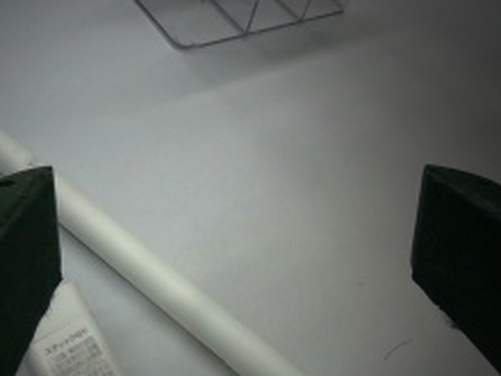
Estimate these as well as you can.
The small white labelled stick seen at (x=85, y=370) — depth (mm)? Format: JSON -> {"value_mm": 125}
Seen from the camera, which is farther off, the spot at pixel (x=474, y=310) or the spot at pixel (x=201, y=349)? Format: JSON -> {"value": "spot at pixel (x=201, y=349)"}
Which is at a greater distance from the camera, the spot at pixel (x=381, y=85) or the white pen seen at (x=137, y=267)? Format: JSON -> {"value": "spot at pixel (x=381, y=85)"}
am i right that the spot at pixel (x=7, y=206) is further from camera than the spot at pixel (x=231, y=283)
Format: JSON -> {"value": false}
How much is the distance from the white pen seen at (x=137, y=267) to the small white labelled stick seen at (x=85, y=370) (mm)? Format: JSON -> {"value_mm": 41}
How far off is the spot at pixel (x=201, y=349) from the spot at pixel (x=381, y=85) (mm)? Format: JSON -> {"value_mm": 181}
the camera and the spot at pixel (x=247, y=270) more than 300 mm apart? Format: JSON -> {"value": false}
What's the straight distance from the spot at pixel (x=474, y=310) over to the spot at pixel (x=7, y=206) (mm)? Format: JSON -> {"value_mm": 78}
